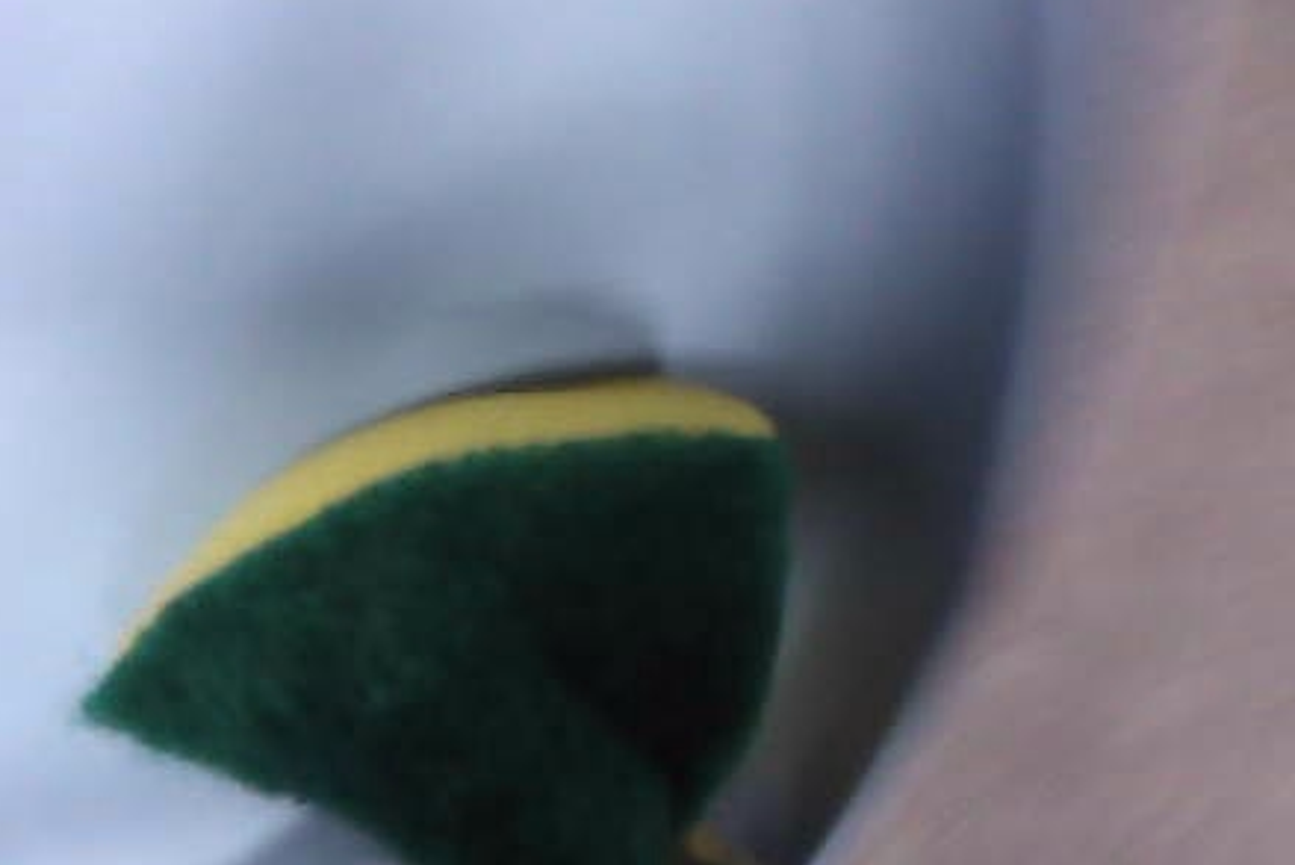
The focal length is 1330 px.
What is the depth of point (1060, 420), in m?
0.308
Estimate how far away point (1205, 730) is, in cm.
31.6
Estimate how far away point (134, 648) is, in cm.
15.4
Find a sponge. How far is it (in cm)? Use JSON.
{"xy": [482, 630], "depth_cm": 13.8}
